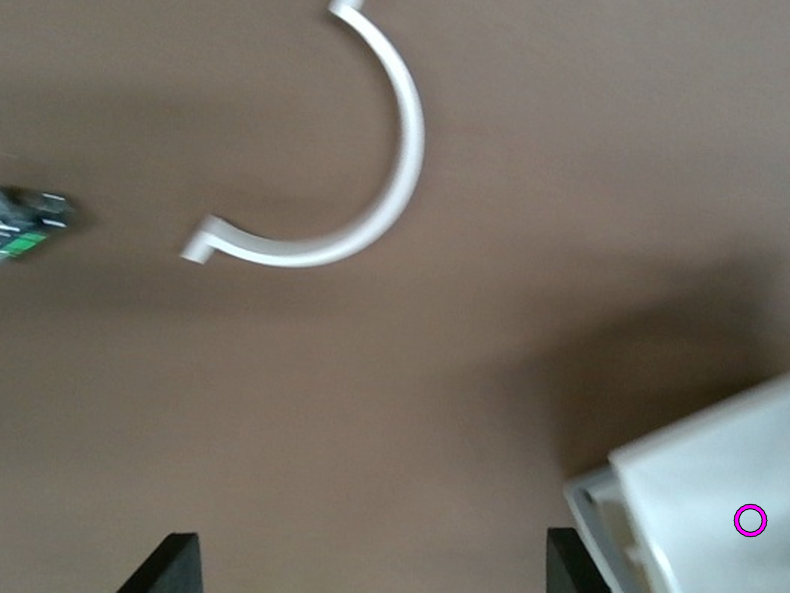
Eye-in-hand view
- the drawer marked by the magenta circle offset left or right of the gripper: right: 24 cm
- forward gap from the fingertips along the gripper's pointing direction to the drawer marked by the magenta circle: 23 cm
